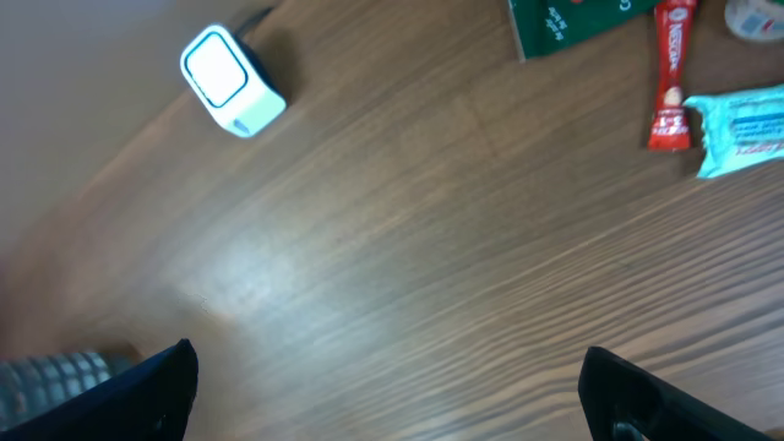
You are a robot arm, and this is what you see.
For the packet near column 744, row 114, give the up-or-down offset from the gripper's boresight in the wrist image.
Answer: 0.4 inches up
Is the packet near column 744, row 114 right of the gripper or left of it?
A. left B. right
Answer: B.
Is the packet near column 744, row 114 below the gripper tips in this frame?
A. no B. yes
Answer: A.
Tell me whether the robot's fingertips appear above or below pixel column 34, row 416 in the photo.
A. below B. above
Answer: B.
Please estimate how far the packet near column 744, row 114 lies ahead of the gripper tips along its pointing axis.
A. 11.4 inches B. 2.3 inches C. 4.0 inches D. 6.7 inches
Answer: A.
